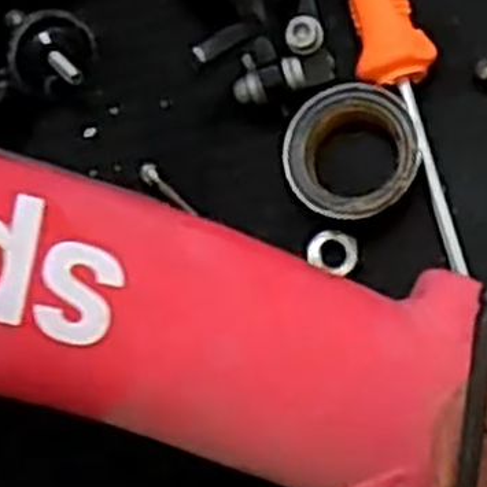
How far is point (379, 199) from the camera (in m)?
0.324
